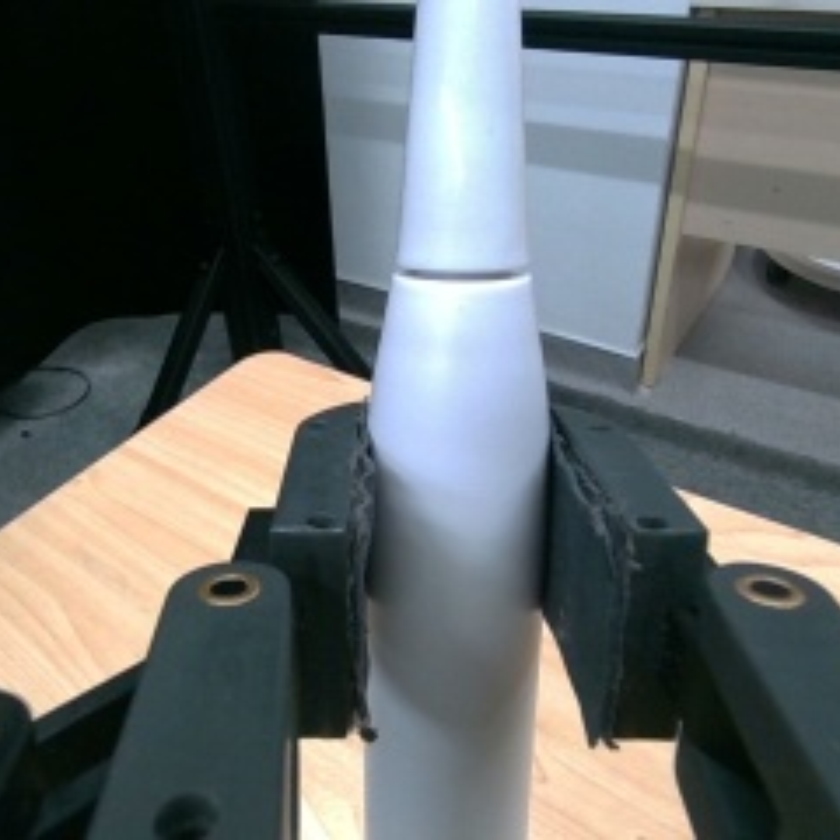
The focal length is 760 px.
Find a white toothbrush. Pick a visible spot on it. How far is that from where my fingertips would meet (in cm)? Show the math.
Where the fingertips would meet: at (447, 464), depth ≈ 11.2 cm
White toothbrush: at (453, 509), depth ≈ 8.8 cm
Ahead = object depth - fingertip depth = 8.8 - 11.2 = -2.4 cm
Right of the fingertips ≈ -0.1 cm
Down from the fingertips ≈ 0.4 cm
Straight-line distance = √(ahead² + right² + down²) = √((-2.4)² + (-0.1)² + 0.4²) = 2.4 cm
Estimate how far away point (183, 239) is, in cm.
166.1
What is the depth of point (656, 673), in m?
0.07
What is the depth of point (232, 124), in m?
1.26
